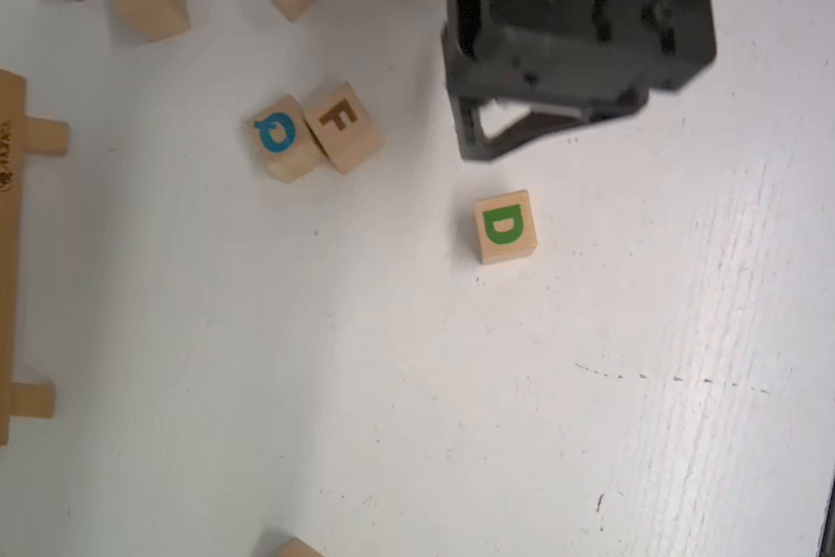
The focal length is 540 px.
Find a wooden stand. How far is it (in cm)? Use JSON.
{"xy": [12, 134], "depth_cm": 29.3}
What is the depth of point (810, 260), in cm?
29.3
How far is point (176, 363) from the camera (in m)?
0.330
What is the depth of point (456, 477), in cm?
31.1
